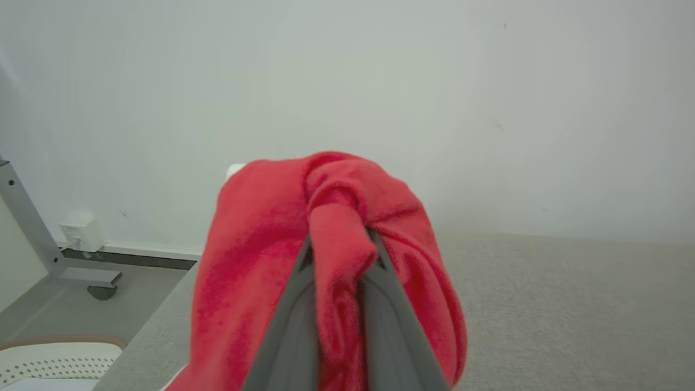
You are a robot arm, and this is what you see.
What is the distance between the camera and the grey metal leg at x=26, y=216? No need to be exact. 0.67m.
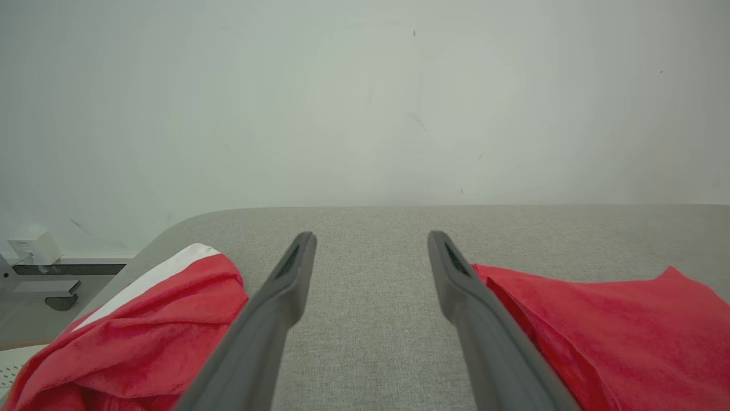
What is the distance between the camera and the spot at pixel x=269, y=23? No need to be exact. 0.52m.
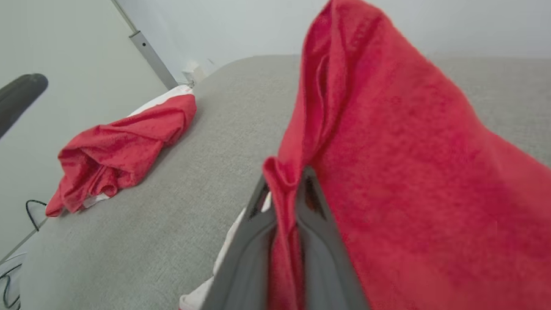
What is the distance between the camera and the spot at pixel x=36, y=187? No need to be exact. 0.93m.
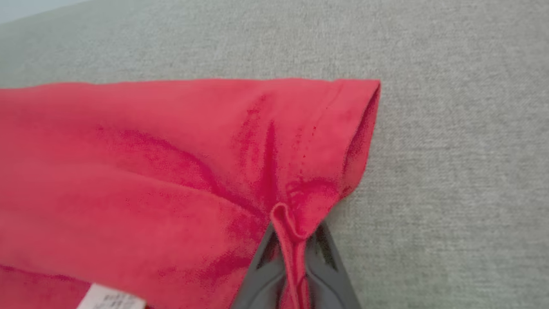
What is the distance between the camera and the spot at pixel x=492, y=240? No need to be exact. 0.09m.
